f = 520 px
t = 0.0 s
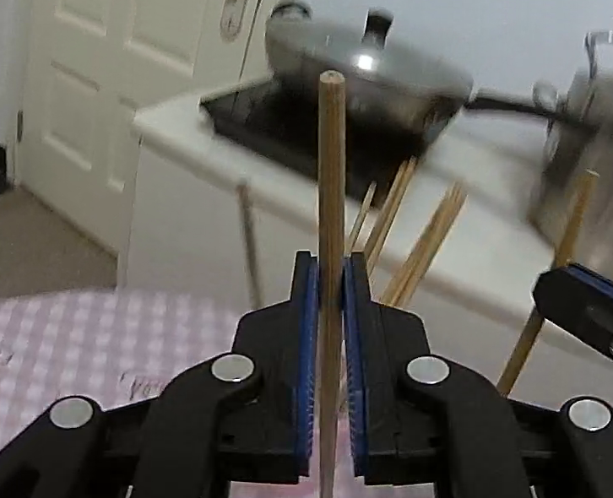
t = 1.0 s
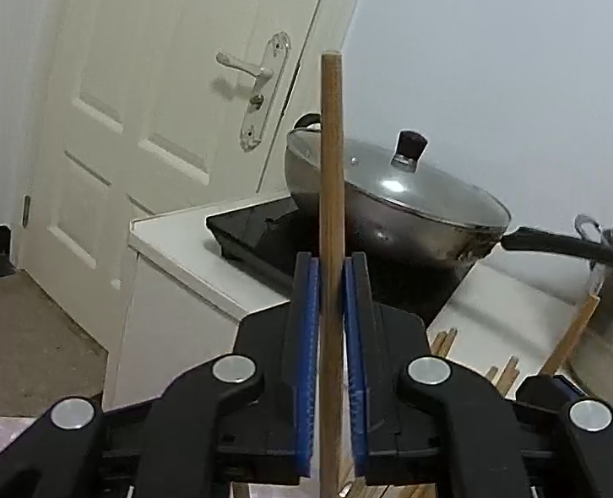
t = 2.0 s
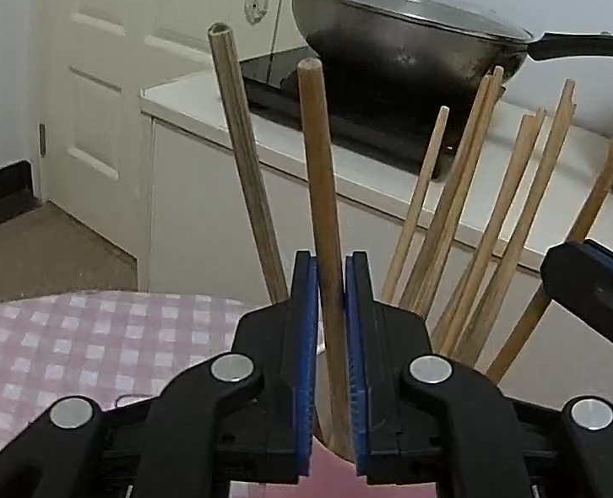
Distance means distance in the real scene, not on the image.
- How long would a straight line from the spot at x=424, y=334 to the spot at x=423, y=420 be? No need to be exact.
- ~23 mm
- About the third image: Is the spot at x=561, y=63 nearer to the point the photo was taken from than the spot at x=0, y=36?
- Yes
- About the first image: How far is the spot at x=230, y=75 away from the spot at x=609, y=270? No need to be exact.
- ~874 mm
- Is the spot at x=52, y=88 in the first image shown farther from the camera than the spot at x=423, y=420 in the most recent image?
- Yes
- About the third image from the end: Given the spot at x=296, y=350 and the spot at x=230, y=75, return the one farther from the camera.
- The spot at x=230, y=75
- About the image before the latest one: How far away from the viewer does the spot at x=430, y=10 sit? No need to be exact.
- ~838 mm
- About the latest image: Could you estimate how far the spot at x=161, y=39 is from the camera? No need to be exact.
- ~1125 mm
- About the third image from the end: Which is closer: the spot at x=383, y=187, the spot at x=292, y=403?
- The spot at x=292, y=403
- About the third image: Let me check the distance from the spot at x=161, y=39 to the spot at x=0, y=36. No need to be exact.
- ~623 mm
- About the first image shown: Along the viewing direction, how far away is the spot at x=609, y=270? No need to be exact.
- ~608 mm
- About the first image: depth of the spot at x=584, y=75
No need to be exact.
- ~604 mm
